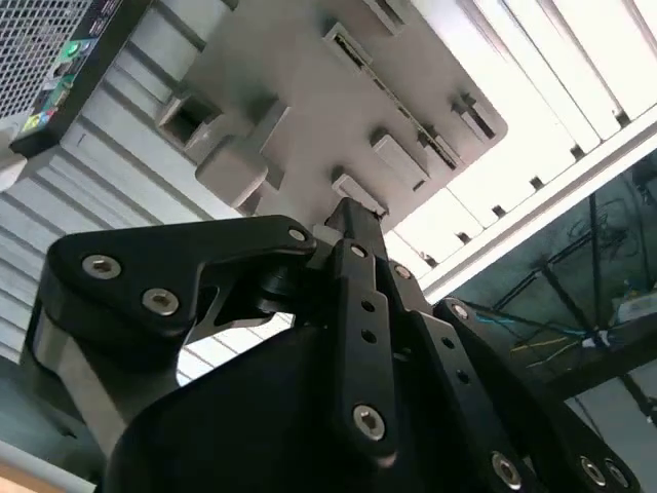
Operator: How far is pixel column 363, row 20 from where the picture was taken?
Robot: 294 mm.
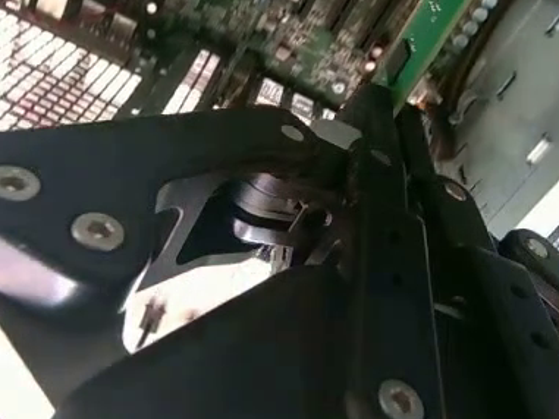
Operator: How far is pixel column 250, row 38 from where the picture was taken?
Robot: 337 mm.
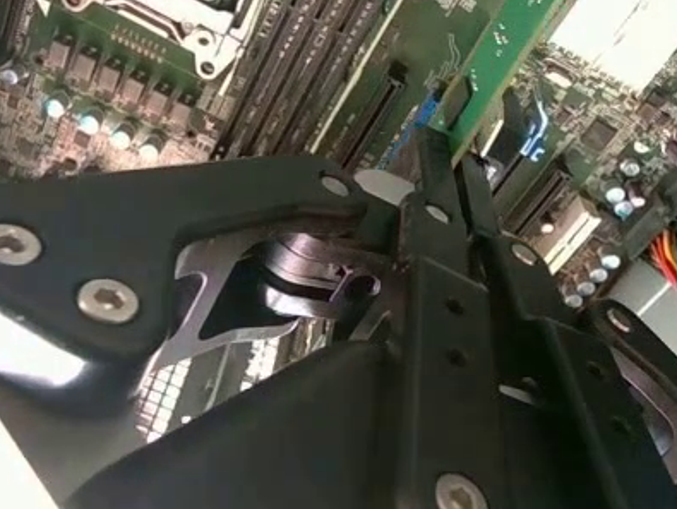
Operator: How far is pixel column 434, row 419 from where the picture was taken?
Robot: 74 mm.
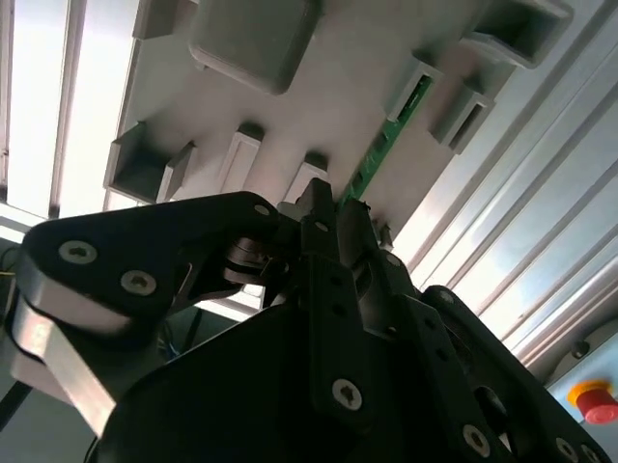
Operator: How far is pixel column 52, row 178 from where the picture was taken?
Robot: 286 mm.
